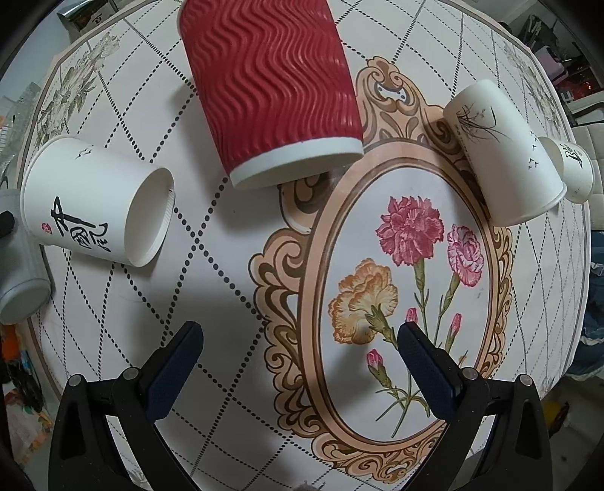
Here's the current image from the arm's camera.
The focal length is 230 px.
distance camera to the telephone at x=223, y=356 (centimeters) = not in frame
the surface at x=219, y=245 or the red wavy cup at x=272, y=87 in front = red wavy cup at x=272, y=87
